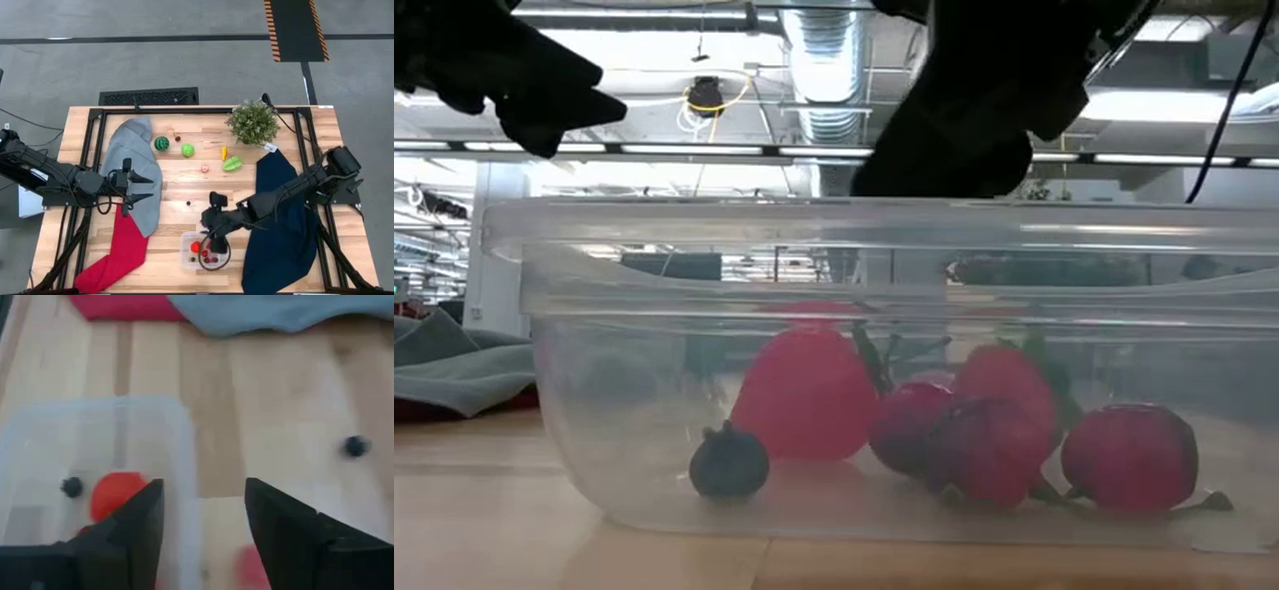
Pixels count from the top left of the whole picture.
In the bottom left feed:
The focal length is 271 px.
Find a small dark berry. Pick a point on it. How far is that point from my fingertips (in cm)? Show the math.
Where the fingertips would meet: pixel (206, 488), depth ≈ 10.9 cm
Small dark berry: pixel (356, 446), depth ≈ 18.8 cm
Forward = object depth − fingertip depth = 18.8 − 10.9 = 7.9 cm
Right of the fingertips ≈ 11.3 cm
Down from the fingertips ≈ -1.6 cm
Total distance = √(forward² + right² + down²) = √(7.9² + 11.3² + (-1.6)²) = 13.9 cm
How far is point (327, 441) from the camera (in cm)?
19.9
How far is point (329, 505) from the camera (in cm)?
18.1
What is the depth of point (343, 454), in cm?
19.4
